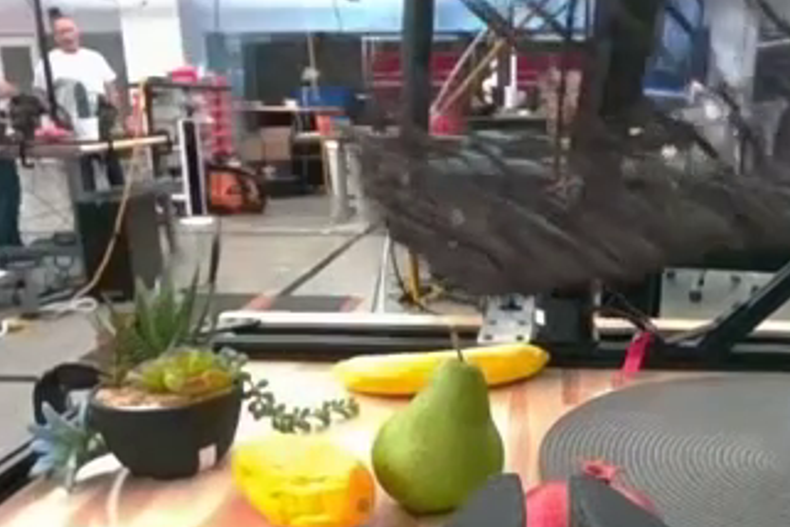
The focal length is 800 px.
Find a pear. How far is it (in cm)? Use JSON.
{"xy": [436, 456], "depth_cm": 48.4}
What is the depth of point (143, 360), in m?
0.55
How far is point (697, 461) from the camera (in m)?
0.57
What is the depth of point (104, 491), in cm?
54.9
